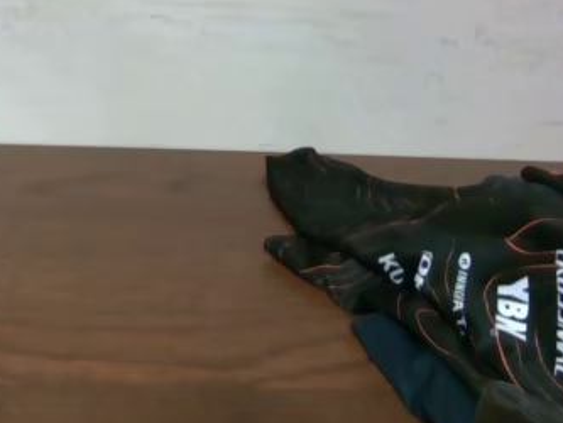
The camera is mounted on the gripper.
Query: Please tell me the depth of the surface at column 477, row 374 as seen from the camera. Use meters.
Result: 0.316 m.
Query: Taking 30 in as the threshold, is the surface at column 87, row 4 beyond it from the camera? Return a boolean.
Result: False
